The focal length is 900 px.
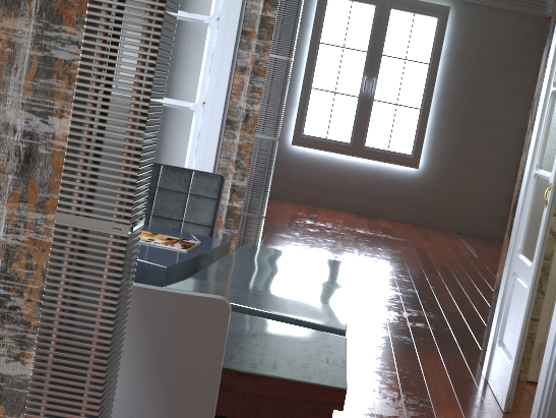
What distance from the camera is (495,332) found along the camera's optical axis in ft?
15.7

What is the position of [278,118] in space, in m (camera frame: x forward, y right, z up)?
(4.48, 0.00, 0.45)

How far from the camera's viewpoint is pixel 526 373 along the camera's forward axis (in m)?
4.91

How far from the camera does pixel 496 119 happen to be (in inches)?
428

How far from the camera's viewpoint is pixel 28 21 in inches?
54.8

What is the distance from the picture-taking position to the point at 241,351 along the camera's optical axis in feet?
7.68

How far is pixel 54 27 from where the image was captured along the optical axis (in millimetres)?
1389

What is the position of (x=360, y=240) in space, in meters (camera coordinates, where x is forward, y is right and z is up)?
(8.95, 0.82, -0.31)

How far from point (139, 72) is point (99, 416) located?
0.54m

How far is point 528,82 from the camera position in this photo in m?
10.8

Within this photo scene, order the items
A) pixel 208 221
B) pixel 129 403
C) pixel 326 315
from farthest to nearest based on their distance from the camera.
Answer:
pixel 208 221 → pixel 326 315 → pixel 129 403

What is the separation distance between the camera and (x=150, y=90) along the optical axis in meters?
1.36

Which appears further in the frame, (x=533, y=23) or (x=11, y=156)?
(x=533, y=23)

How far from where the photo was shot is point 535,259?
13.8 feet

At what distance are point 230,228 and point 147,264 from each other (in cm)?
140

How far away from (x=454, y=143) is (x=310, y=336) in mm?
8676

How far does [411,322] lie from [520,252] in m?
1.39

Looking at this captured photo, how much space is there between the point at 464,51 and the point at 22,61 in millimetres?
9901

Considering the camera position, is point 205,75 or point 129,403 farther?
point 205,75

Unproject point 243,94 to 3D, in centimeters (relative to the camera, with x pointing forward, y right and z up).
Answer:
(450, -17, 57)

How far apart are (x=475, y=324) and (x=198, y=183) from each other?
2837 millimetres

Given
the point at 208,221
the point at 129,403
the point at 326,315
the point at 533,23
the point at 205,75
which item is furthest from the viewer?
the point at 533,23

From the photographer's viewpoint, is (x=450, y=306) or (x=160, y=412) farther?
(x=450, y=306)
